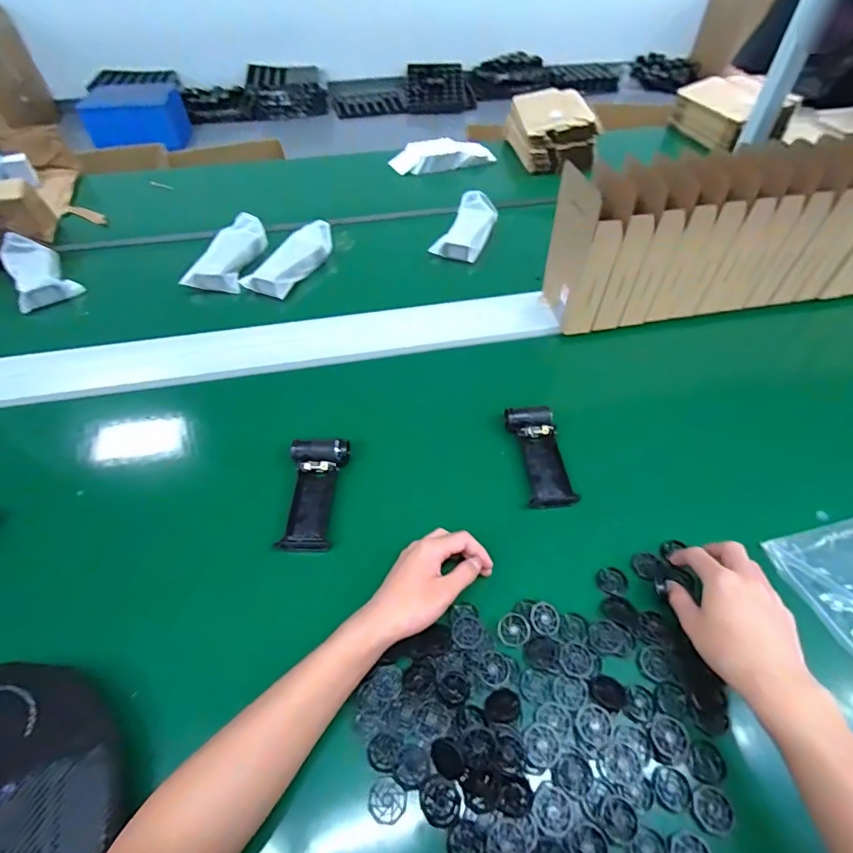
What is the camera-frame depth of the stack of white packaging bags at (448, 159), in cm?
120.7
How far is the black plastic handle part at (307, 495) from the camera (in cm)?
58.5
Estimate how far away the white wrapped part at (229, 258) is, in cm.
91.7
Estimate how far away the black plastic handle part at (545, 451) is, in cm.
61.7
